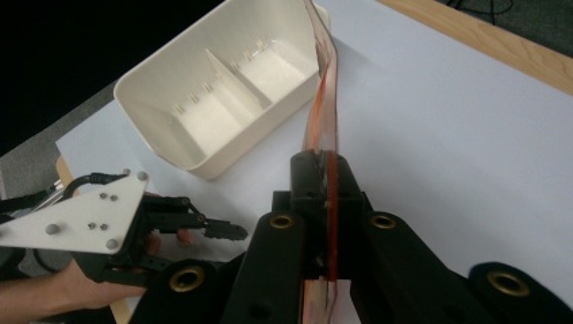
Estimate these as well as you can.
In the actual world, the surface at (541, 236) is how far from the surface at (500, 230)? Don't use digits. Three centimetres.
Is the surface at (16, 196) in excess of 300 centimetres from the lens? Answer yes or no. No.
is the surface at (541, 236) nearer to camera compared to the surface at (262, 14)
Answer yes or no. Yes.
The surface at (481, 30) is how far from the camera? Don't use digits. Thirty-nine centimetres.
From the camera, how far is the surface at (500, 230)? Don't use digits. Twenty-seven centimetres.
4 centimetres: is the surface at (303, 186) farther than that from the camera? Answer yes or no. Yes.
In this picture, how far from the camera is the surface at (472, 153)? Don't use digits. Thirty-one centimetres.
